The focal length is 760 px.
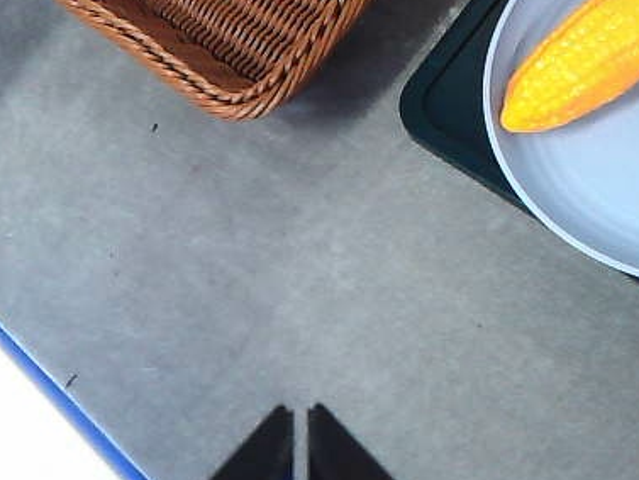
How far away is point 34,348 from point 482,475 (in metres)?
0.260

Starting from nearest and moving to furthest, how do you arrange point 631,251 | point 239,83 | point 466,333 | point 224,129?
1. point 631,251
2. point 466,333
3. point 239,83
4. point 224,129

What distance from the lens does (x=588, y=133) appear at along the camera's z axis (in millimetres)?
370

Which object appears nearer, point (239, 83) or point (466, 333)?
point (466, 333)

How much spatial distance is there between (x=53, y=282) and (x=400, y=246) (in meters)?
0.210

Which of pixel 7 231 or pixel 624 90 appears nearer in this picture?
pixel 624 90

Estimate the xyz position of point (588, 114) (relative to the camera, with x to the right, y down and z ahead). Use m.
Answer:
(0.129, -0.060, 0.373)

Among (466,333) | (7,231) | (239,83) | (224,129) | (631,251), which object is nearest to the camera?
(631,251)

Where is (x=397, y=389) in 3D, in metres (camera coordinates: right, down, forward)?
(0.037, 0.072, 0.368)

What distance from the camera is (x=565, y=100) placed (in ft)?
1.137

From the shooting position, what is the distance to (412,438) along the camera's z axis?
14.14 inches

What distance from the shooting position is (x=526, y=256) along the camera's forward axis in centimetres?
36.8

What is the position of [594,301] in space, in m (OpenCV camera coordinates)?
(0.125, 0.028, 0.353)

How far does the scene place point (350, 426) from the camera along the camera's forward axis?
0.370 m

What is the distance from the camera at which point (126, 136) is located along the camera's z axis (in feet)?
1.523

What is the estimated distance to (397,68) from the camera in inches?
16.46

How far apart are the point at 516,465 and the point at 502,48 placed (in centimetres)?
19.4

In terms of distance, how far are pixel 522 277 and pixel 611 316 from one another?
0.042m

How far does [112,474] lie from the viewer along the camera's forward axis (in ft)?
1.318

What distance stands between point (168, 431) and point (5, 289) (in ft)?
0.475

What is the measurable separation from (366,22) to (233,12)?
8.1 cm

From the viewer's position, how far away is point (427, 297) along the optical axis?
376mm

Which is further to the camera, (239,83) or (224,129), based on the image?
(224,129)
